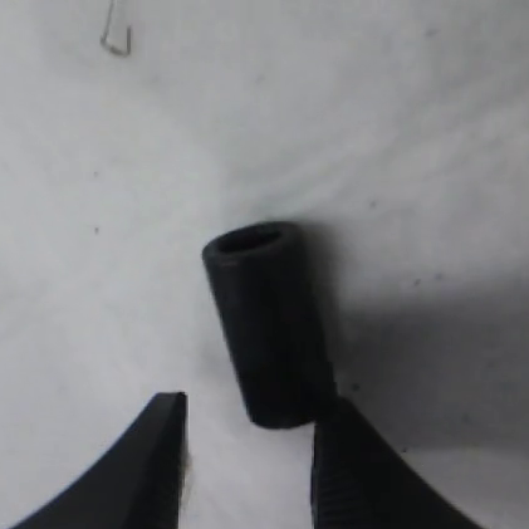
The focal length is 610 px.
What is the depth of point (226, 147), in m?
0.11
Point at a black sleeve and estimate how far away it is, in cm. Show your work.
Position in the image: (265, 321)
Edges: (248, 227), (302, 425)
Size in pixels = sqrt((302 - 248)^2 + (425 - 227)^2) = 205 px
Real size: about 3.7 cm
Depth = focal length * real size / size in pixels = 610 * 3.7 / 205 = 11.0 cm
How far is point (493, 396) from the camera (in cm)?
10.7
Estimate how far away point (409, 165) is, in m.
0.10
